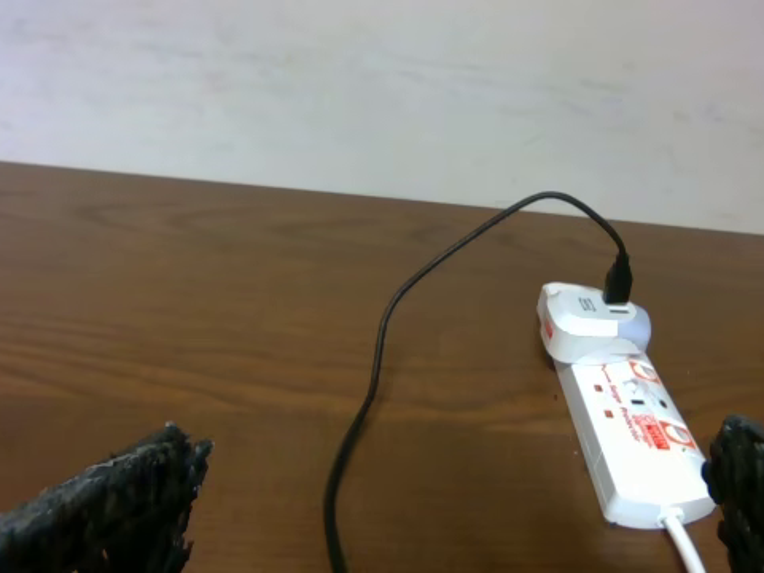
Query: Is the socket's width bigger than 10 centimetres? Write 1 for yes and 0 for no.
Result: 0
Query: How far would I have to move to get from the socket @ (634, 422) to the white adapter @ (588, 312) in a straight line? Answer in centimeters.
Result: 8 centimetres
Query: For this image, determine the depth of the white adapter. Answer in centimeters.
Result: 34 centimetres
